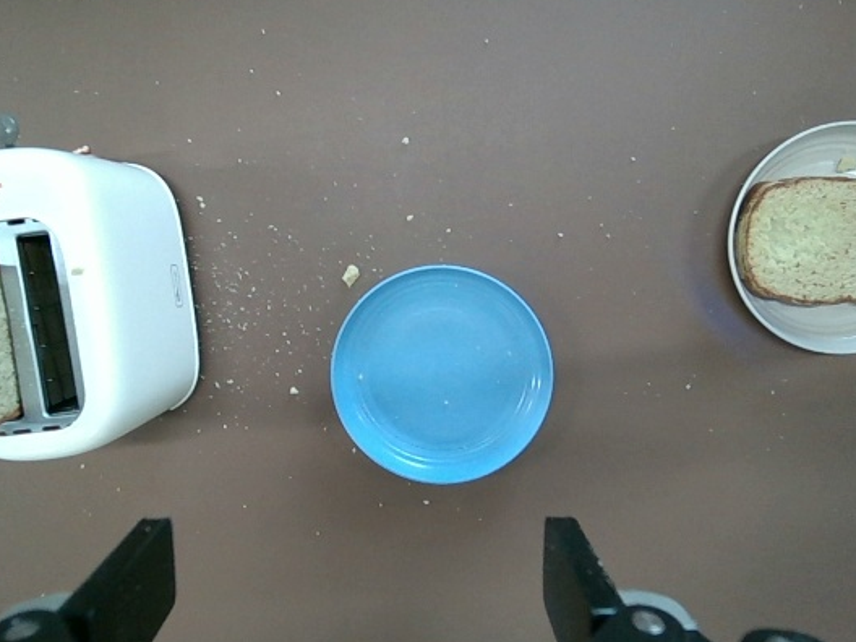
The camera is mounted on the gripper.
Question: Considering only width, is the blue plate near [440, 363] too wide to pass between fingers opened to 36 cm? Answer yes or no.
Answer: no

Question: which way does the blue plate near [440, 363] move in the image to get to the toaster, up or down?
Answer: up

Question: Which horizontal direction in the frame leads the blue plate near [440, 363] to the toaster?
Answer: left

